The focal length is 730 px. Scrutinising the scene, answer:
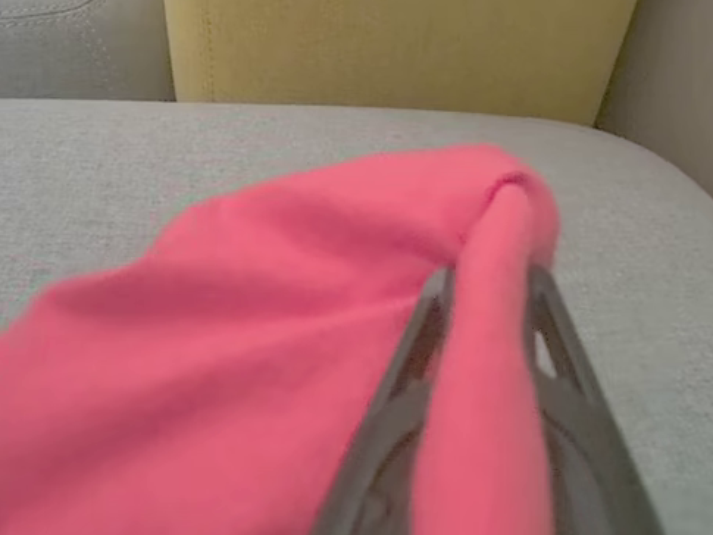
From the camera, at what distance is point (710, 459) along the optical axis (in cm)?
22.7

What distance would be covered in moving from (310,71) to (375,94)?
4.4 centimetres

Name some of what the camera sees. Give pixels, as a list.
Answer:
- garment (127, 409)

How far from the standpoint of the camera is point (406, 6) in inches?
16.93

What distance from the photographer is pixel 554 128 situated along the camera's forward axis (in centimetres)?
40.8

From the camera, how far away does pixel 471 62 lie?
1.518ft

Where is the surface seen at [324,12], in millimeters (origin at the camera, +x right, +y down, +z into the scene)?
(-19, -151, 430)

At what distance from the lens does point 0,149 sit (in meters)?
0.316

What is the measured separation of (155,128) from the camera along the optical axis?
347 millimetres

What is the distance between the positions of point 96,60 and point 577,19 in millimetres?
322

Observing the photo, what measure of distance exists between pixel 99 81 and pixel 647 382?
0.417 meters

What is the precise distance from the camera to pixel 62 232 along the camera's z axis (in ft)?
0.909

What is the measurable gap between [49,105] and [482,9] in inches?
9.70

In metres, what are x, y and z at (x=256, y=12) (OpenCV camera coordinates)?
(-0.057, -0.149, 0.432)

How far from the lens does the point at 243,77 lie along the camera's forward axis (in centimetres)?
46.4
